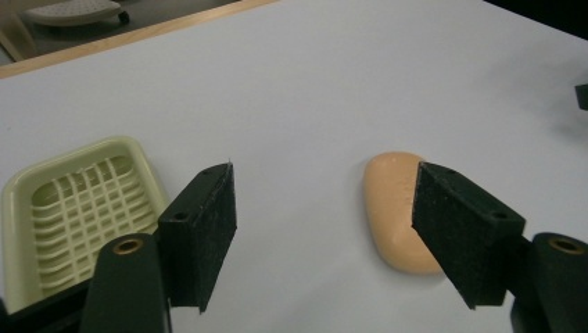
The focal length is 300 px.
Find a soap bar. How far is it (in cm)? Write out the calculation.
Location: (393, 168)
Edges: (389, 153), (408, 271)
Span in pixels = sqrt((408 - 389)^2 + (271 - 153)^2) = 120 px
True span: about 8.2 cm
Depth = focal length * true span / span in pixels = 300 * 8.2 / 120 = 20.5 cm
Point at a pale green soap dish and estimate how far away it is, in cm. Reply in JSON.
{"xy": [86, 197], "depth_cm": 20.5}
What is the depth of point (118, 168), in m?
0.219
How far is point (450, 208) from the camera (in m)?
0.080
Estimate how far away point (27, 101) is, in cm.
28.9
